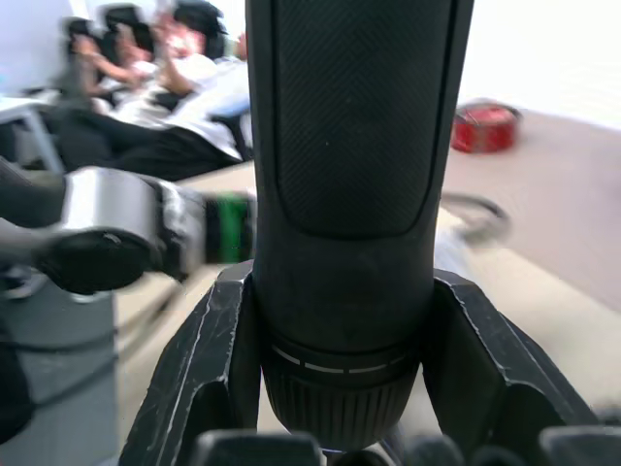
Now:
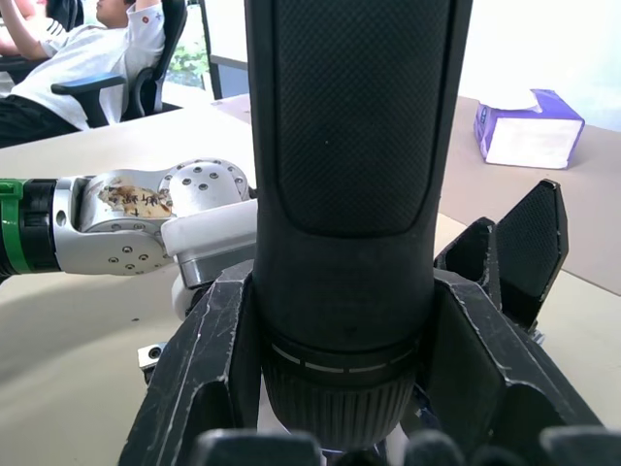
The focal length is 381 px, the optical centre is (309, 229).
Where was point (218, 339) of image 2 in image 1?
on the gripper
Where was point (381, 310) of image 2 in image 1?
on the gripper
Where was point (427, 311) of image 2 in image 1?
on the gripper
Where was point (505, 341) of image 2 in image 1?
on the gripper
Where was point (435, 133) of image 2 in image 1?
on the gripper
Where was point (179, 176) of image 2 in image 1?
hidden
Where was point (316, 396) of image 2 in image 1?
on the gripper
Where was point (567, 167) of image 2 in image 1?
out of view
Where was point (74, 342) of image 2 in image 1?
hidden
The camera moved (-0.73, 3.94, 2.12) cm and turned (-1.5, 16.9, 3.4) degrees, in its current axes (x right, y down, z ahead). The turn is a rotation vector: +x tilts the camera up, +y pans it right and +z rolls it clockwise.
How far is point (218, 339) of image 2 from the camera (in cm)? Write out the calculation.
In image 1: it moves with the camera, so can't triangulate
Depth by eye ~ 6.3 cm
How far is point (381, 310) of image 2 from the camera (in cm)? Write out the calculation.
In image 1: it moves with the camera, so can't triangulate
Depth by eye ~ 7.0 cm
